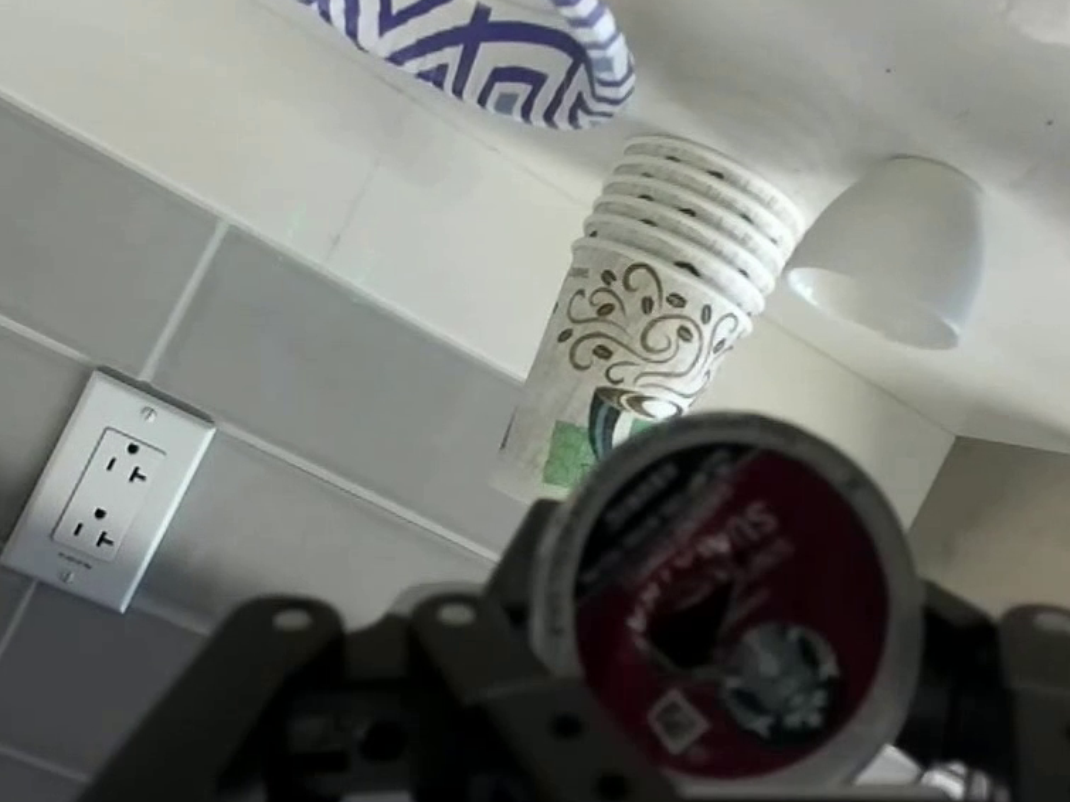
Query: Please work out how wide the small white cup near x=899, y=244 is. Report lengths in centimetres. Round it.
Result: ~5 cm
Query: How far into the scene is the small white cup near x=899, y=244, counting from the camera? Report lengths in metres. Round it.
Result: ~0.33 m
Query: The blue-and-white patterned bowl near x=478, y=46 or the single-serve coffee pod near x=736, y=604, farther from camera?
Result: The blue-and-white patterned bowl
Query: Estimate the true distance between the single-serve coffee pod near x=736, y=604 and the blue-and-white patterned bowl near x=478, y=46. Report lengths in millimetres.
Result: ~294 mm
